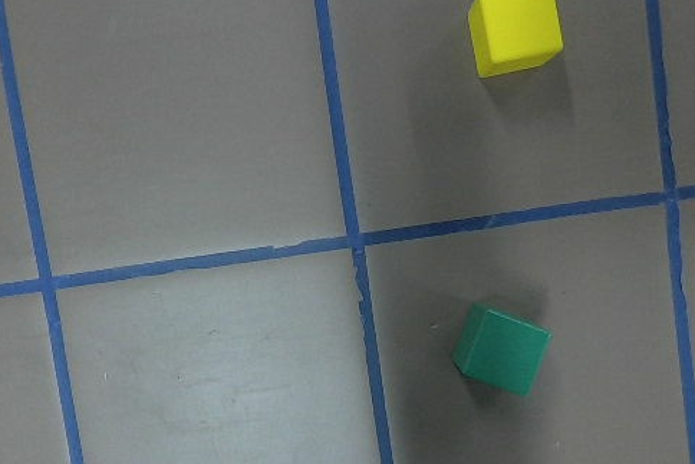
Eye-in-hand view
Imagine sliding the green cube located at (500,348) to where the yellow cube located at (516,35) is: how far left/right, up/down and forward/back does it go, by the camera's axes?
A. right: 7mm, then up: 211mm, then back: 17mm
B. right: 7mm, then down: 211mm, then back: 17mm
Answer: A.
Is the green cube located at (500,348) less than 100mm wide from edge to edge?
A. Yes
B. No
Answer: A.
